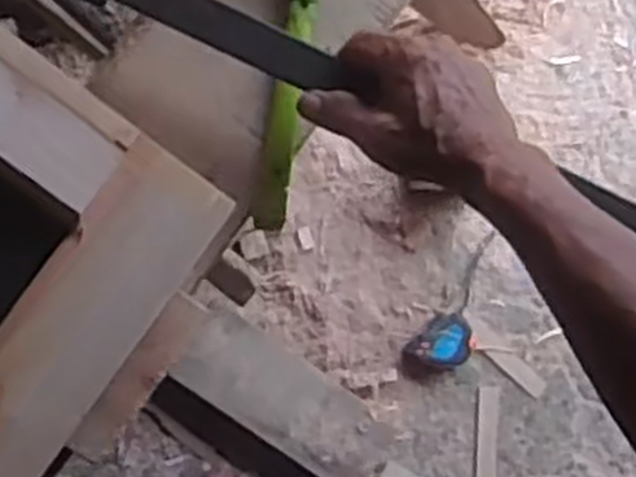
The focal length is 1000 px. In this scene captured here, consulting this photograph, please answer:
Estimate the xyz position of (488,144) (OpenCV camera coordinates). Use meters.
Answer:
(0.097, -0.053, 0.585)

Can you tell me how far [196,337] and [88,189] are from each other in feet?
2.366

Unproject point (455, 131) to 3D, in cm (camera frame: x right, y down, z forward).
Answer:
(7.8, -6.0, 58.6)

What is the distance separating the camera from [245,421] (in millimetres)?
1289

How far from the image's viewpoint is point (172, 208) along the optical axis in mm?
584

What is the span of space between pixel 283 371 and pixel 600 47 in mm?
657

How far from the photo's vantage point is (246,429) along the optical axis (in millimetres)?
1293

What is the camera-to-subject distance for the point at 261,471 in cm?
132.2

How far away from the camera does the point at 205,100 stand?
675 mm

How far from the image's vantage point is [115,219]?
0.577 metres

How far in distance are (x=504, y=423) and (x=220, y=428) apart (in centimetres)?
40.7

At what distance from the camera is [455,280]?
1.416m

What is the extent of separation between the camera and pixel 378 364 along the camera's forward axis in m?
1.383

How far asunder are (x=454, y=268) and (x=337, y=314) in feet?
0.585

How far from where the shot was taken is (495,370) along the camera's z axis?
1.415 meters

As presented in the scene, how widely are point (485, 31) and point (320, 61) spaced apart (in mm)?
810

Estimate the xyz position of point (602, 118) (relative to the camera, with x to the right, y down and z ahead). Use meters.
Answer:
(0.407, -0.169, 1.477)
